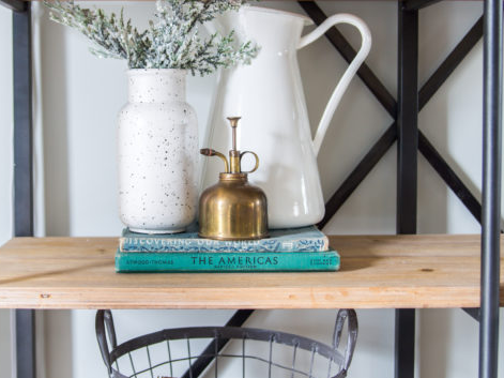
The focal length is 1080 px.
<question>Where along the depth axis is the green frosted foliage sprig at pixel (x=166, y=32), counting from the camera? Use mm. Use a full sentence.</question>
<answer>The depth of the green frosted foliage sprig at pixel (x=166, y=32) is 1433 mm.</answer>
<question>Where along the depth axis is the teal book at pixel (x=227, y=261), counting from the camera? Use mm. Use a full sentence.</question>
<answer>The depth of the teal book at pixel (x=227, y=261) is 1396 mm.</answer>
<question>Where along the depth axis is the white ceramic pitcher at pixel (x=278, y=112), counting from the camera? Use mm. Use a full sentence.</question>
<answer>The depth of the white ceramic pitcher at pixel (x=278, y=112) is 1492 mm.</answer>
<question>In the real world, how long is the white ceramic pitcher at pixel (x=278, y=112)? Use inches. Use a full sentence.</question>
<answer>The physical length of the white ceramic pitcher at pixel (x=278, y=112) comes to roughly 12 in.</answer>
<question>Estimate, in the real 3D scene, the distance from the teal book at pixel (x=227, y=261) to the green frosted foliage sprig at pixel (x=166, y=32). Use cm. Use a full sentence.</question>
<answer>The 3D distance between the teal book at pixel (x=227, y=261) and the green frosted foliage sprig at pixel (x=166, y=32) comes to 31 cm.</answer>
